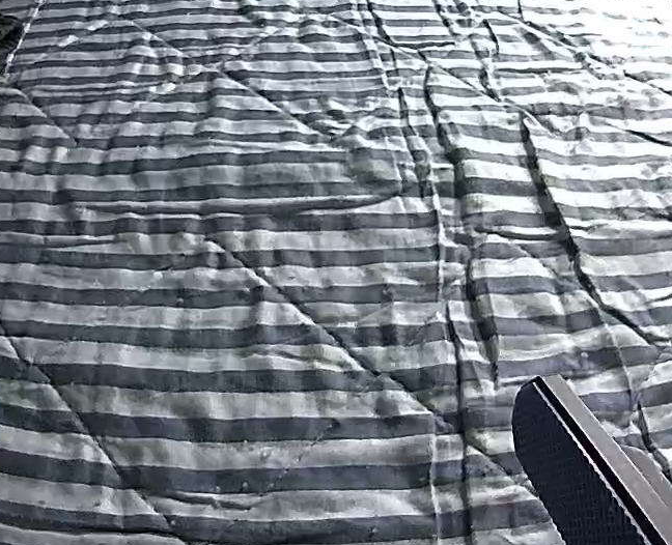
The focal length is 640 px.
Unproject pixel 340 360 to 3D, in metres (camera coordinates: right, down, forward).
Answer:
(0.002, 0.038, 0.277)

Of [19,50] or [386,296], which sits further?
[19,50]

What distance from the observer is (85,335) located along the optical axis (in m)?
0.28

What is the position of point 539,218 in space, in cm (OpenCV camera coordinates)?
(11.0, -2.6, 33.2)

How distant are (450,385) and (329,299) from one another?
69mm

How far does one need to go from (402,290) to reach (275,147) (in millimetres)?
116

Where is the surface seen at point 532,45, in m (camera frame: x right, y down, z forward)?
(0.149, -0.162, 0.437)

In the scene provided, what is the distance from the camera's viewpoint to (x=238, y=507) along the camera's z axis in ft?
0.77

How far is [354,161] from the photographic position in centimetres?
34.9

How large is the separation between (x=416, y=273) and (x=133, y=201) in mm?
152

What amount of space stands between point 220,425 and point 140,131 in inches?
7.67

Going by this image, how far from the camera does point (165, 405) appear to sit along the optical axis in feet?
0.85

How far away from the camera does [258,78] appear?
39.9cm

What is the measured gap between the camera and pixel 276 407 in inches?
10.30

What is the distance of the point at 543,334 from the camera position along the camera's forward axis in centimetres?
28.8

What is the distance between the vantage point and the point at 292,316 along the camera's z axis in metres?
0.29

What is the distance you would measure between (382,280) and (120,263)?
0.417 feet

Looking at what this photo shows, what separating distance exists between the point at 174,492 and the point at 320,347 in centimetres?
8.9

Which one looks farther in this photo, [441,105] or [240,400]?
[441,105]

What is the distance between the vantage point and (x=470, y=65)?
0.42 metres

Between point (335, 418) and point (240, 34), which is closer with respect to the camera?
point (335, 418)
